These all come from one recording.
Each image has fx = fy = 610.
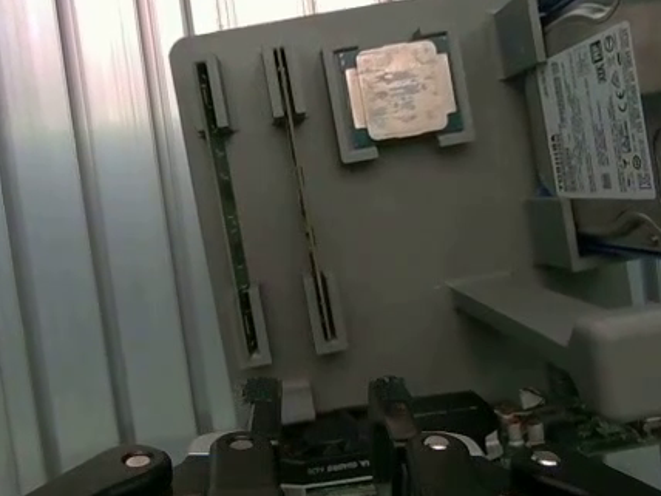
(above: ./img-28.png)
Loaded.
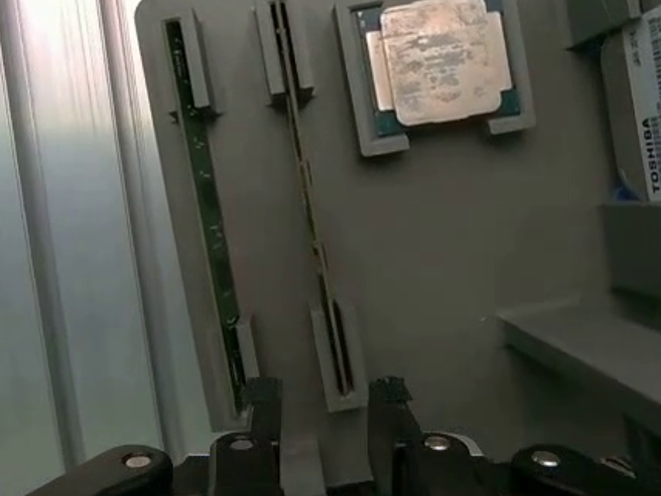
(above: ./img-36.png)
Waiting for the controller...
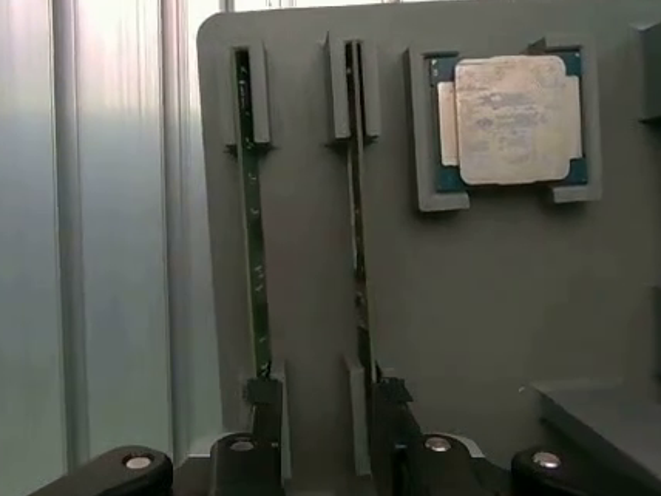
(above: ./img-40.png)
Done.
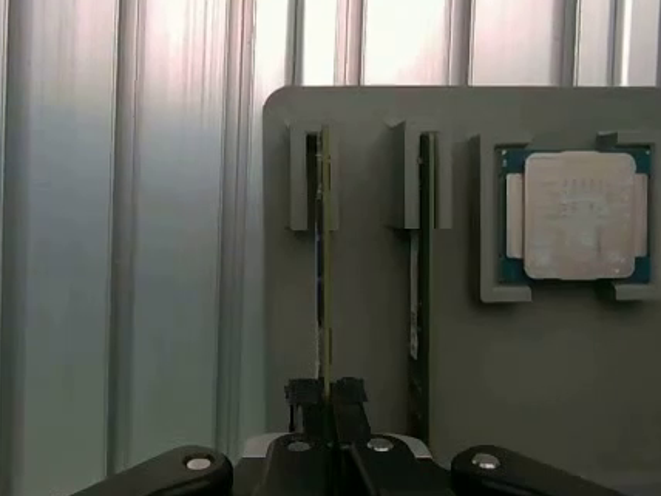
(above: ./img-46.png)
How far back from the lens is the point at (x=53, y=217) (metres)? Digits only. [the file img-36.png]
0.228
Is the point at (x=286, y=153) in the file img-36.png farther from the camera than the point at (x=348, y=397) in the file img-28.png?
No
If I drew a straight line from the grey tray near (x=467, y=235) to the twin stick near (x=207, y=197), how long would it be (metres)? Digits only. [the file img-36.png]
0.098
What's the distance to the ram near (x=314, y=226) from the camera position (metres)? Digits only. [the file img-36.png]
0.217
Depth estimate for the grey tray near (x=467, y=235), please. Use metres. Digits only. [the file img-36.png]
0.234
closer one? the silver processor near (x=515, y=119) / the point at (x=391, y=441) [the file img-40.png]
point at (x=391, y=441)
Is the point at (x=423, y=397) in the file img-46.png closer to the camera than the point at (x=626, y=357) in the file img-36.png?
No
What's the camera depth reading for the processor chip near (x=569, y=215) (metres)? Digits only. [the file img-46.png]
0.209
